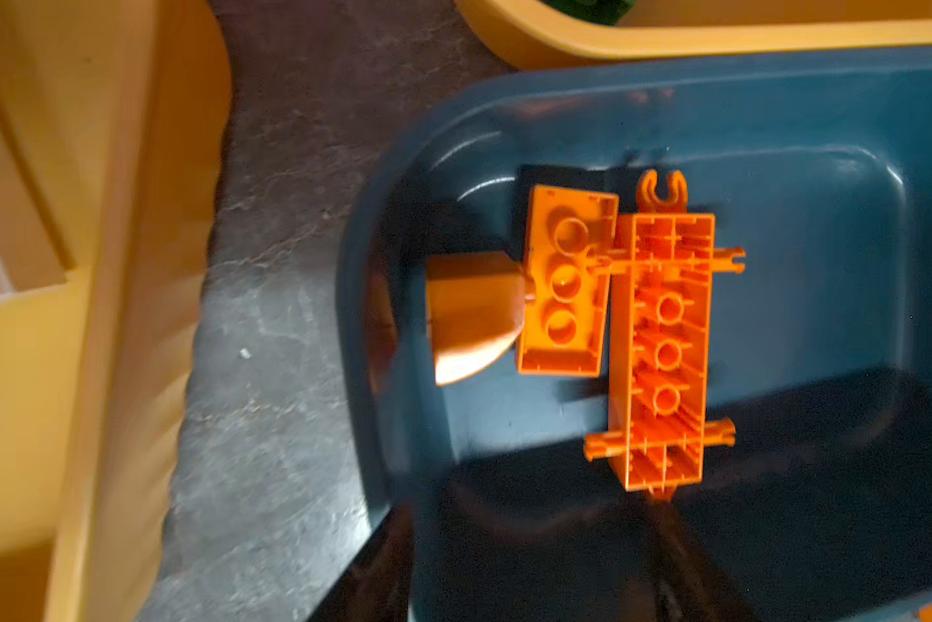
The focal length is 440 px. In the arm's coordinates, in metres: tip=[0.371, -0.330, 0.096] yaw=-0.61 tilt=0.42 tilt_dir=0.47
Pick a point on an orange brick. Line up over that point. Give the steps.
Orange brick: at (562, 283)
Spot straight below the gripper: (489, 394)
Error right in the image ≈ 0.027 m
Error up in the image ≈ 0.042 m
Image right, in the arm's axes = (cos(yaw), sin(yaw)) = (cos(-0.61), sin(-0.61)) = (0.820, -0.573)
Image up, in the arm's axes = (-sin(yaw), cos(yaw)) = (0.573, 0.820)
Move = error right * image right + error up * image up = 0.027 * (0.820, -0.573) + 0.042 * (0.573, 0.820) = (0.046, 0.019) m
Goal = tip + move = (0.371, -0.330) + (0.046, 0.019) = (0.417, -0.311) m
Length of the move = sqrt(0.046^2 + 0.019^2) = 0.050 m
Lined up to begin with (within 0.02 m)? 0.050 >= 0.02, so no
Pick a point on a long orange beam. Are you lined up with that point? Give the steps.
Long orange beam: at (664, 348)
Spot straight below the gripper: (489, 394)
Error right in the image ≈ 0.066 m
Error up in the image ≈ 0.018 m
Image right, in the arm's axes = (cos(yaw), sin(yaw)) = (cos(-0.61), sin(-0.61)) = (0.820, -0.573)
Image up, in the arm's axes = (-sin(yaw), cos(yaw)) = (0.573, 0.820)
Move = error right * image right + error up * image up = 0.066 * (0.820, -0.573) + 0.018 * (0.573, 0.820) = (0.064, -0.023) m
Goal = tip + move = (0.371, -0.330) + (0.064, -0.023) = (0.435, -0.353) m
Length of the move = sqrt(0.064^2 + (-0.023)^2) = 0.068 m
Lined up (within 0.02 m)? 0.068 >= 0.02, so no
